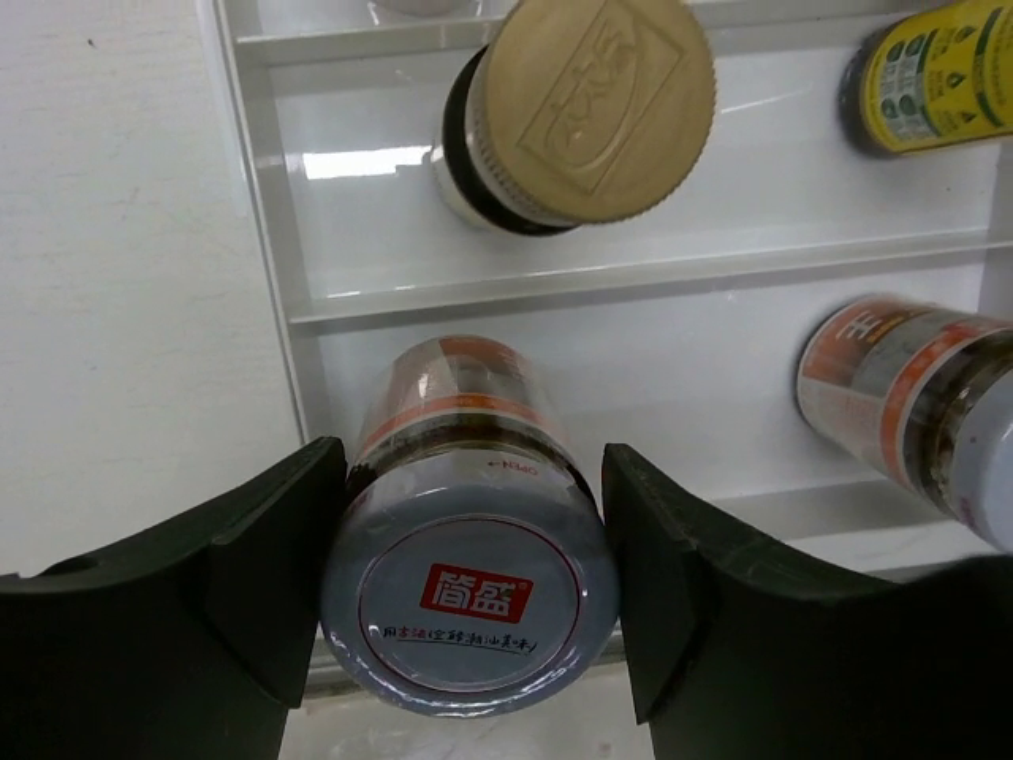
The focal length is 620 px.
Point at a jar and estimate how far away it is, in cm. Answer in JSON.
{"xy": [469, 600], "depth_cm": 11.1}
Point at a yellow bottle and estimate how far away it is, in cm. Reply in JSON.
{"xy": [926, 86], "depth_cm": 18.0}
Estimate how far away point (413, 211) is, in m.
0.22
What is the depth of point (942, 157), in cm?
22.6
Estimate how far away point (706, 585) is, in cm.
7.5
